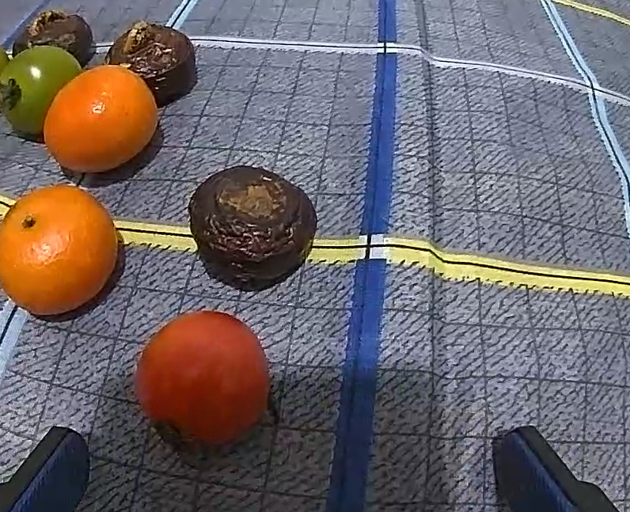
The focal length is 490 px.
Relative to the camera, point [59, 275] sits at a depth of 11.6 cm.
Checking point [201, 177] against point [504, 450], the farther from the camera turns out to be point [201, 177].
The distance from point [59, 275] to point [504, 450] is 12.0 cm.
